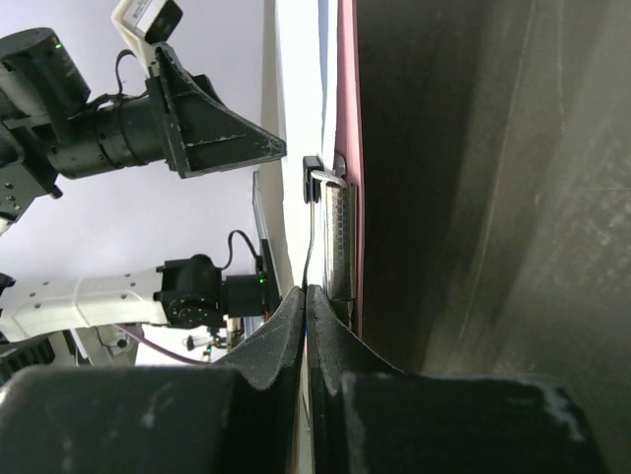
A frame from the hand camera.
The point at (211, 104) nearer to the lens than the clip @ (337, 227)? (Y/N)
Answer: N
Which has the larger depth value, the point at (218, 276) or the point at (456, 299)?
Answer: point at (218, 276)
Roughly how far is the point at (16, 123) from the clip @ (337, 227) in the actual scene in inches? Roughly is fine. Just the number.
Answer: 13
